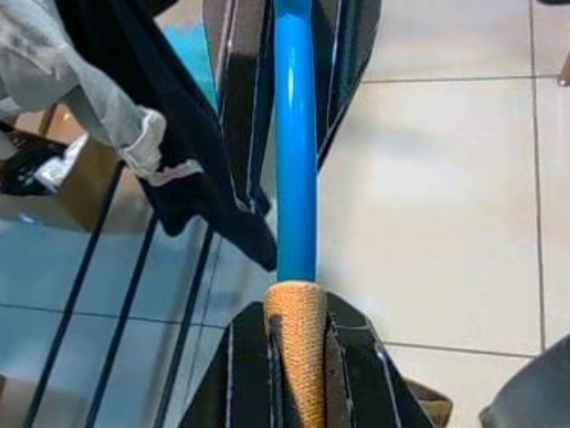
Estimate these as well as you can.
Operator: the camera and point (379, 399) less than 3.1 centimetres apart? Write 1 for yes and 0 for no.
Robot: 0
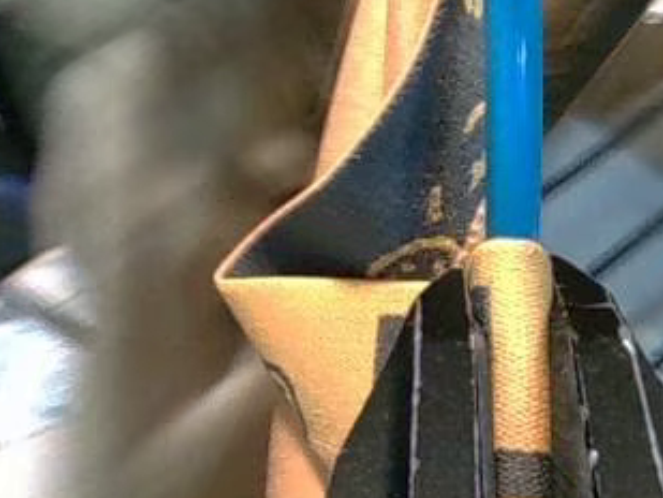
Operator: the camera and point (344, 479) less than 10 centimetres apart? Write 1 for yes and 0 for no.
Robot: 1
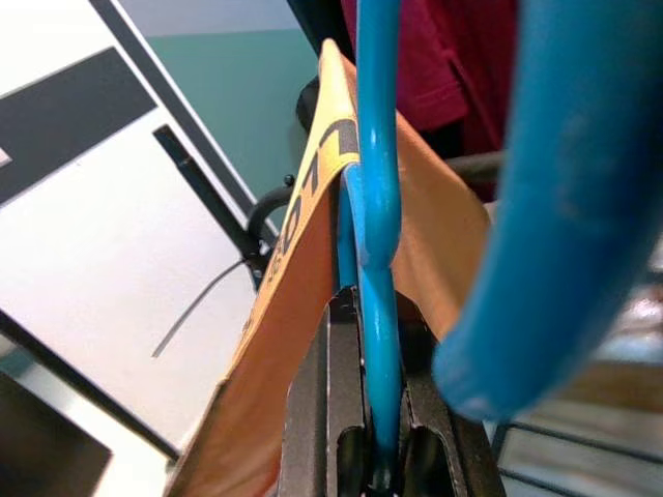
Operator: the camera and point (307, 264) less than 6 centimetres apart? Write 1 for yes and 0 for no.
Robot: 0
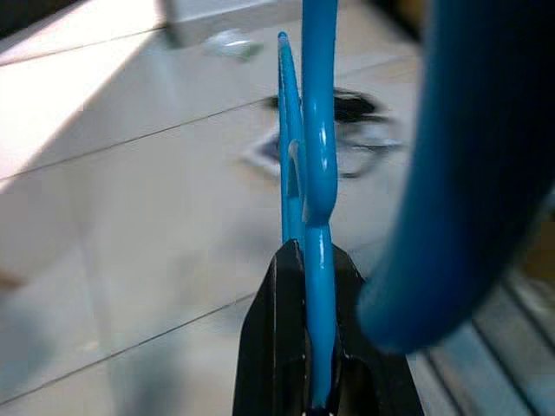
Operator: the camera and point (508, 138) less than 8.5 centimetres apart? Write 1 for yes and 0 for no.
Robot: 1
